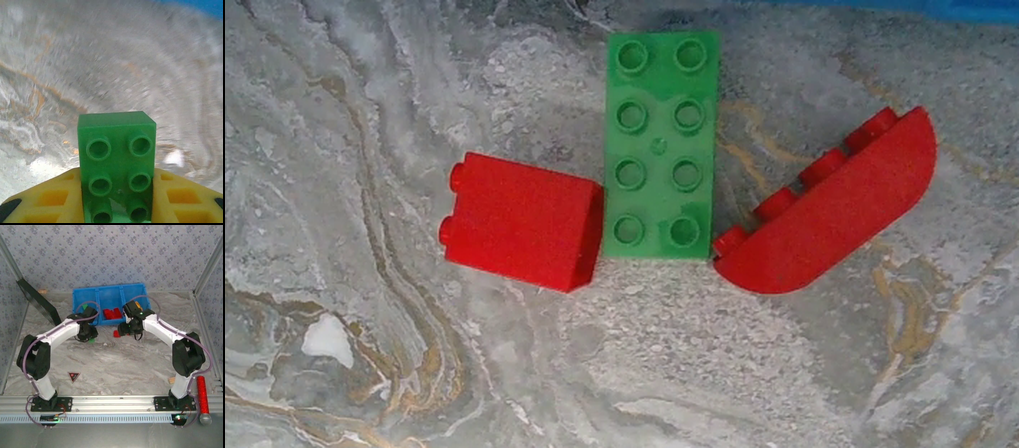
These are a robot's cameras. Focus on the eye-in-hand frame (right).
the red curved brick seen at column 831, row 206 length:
2.4 inches.
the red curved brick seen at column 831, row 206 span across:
1.0 inches.
